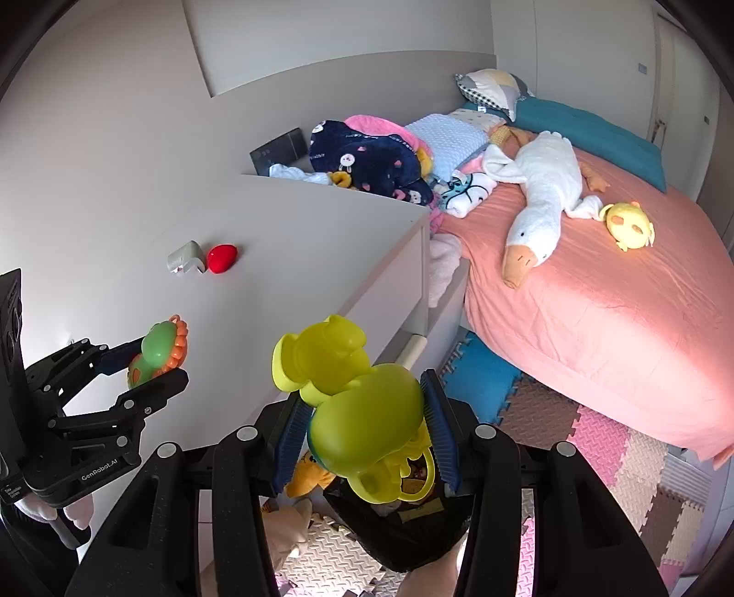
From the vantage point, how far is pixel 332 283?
1.009ft

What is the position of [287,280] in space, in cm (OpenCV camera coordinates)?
(-9.4, -3.3, 32.2)

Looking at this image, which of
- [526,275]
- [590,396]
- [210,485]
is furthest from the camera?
[590,396]

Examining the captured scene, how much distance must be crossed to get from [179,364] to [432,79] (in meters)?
1.525

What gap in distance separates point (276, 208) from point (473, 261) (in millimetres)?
530

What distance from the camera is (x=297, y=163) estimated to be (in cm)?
70.3

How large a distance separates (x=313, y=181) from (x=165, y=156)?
34.1 cm

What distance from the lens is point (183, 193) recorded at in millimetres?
493

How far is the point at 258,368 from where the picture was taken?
254 millimetres

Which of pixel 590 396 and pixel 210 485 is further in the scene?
pixel 590 396

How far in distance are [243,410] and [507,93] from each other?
191.9 centimetres

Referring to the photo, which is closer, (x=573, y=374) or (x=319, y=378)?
(x=319, y=378)

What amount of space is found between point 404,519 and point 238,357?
75.0 centimetres

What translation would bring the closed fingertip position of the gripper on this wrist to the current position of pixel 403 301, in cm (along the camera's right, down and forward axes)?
(5.5, -4.8, 29.7)

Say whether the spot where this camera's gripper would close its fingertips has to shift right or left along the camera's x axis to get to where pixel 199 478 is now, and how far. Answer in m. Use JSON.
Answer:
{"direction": "left", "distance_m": 0.050}

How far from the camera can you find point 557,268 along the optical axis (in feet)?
2.024

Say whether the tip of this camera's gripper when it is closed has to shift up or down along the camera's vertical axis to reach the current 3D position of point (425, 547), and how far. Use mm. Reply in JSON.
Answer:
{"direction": "down", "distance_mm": 634}

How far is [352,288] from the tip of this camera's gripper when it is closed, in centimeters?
17.9

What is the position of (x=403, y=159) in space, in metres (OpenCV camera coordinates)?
(0.080, -0.329, 0.558)

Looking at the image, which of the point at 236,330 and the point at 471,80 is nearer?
the point at 236,330

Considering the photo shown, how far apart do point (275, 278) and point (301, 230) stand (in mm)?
92

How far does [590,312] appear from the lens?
567 mm

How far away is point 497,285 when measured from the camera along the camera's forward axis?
710 mm

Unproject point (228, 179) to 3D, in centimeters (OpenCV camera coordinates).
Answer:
(-33.5, -31.2, 57.1)

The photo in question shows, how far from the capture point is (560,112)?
107.2cm

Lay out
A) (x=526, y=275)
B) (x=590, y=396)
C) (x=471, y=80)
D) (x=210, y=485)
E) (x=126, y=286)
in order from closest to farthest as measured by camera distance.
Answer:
(x=210, y=485) < (x=126, y=286) < (x=526, y=275) < (x=590, y=396) < (x=471, y=80)

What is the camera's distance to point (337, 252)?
13.27 inches
